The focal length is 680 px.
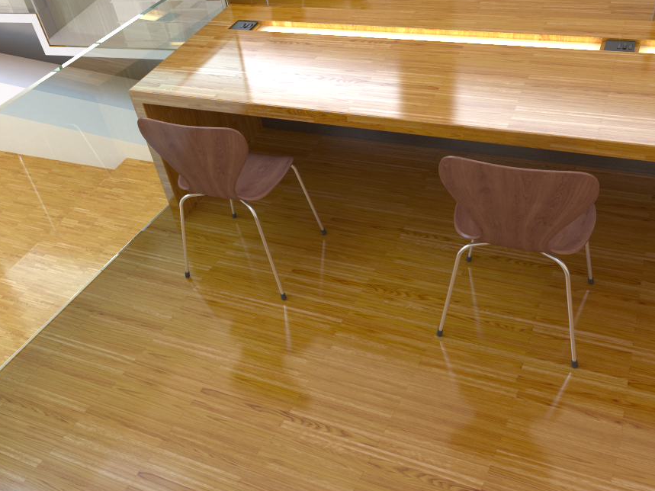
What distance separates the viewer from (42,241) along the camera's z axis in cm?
234

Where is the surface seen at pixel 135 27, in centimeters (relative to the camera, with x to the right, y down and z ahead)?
(-71, -81, 249)

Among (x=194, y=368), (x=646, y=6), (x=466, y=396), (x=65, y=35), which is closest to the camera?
(x=466, y=396)

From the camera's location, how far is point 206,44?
2633 mm

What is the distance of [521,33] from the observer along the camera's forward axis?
7.71 feet

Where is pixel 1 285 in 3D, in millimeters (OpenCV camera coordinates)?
(-1079, 133, 2229)

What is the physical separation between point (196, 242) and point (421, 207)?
90cm

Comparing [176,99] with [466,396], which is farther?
[176,99]

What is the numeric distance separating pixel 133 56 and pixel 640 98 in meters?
1.75

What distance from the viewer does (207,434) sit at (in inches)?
79.1

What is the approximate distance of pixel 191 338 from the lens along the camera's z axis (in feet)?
7.56

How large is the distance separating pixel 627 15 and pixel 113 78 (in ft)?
6.92

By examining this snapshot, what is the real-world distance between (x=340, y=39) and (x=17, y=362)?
5.35ft

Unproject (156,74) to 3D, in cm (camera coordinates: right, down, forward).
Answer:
(-63, -64, 249)

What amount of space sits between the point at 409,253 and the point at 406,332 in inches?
14.7

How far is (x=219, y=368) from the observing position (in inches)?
86.2

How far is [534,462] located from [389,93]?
1.17 meters

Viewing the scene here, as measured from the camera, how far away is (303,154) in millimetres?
3056

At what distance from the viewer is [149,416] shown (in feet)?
6.84

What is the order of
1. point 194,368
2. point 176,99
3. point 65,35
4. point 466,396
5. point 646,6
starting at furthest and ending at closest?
point 65,35 → point 646,6 → point 176,99 → point 194,368 → point 466,396

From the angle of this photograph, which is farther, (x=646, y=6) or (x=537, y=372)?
(x=646, y=6)

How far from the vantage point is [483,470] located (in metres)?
1.81

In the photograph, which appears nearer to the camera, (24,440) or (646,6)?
(24,440)
